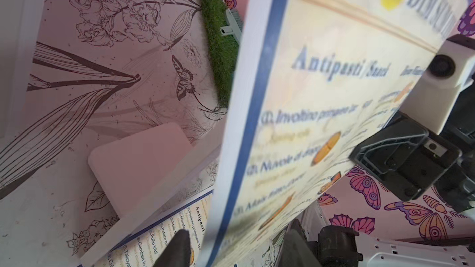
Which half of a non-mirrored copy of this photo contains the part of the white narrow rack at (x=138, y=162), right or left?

left

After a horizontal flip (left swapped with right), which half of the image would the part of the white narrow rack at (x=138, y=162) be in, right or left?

right

